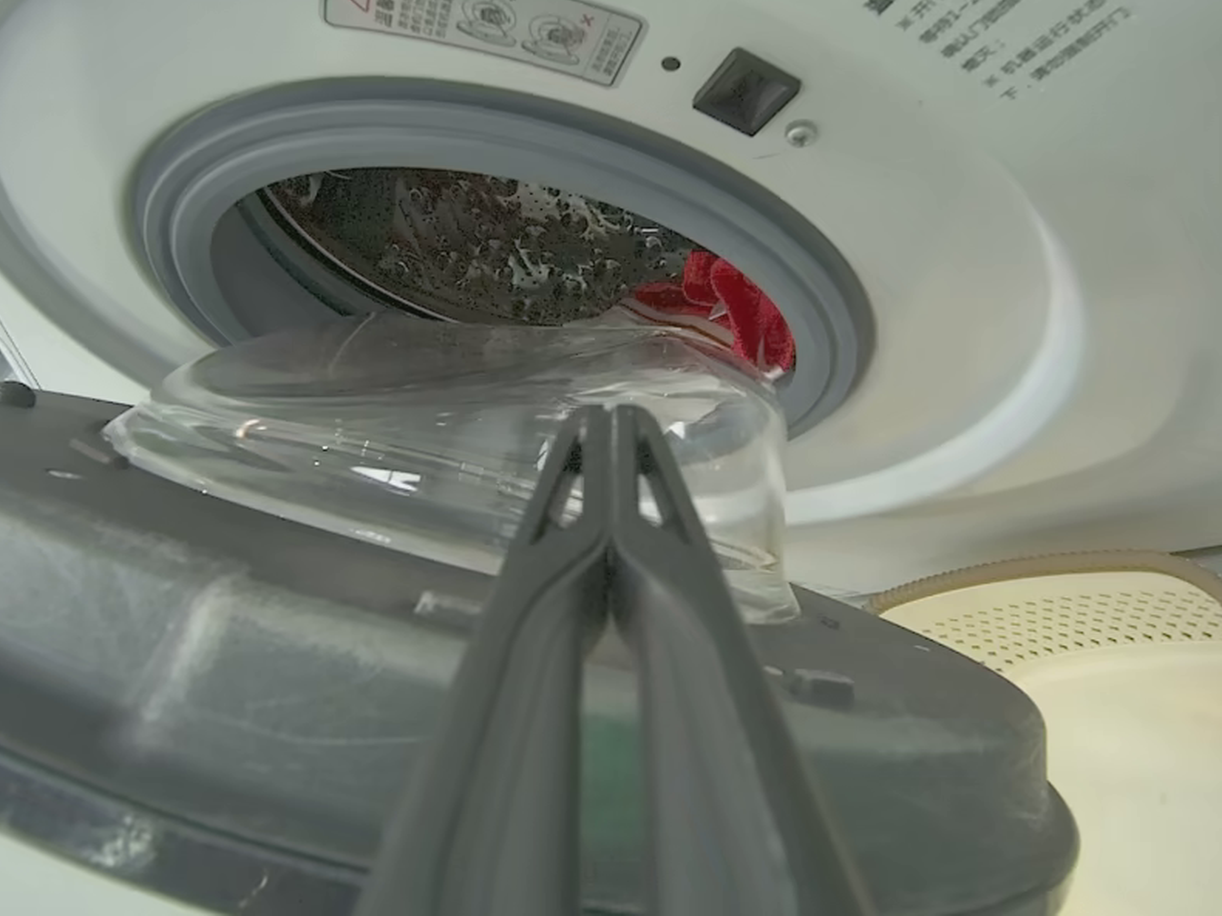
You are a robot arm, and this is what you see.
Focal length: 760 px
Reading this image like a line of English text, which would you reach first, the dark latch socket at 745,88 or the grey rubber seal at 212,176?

The grey rubber seal.

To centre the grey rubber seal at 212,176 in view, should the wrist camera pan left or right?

Left.

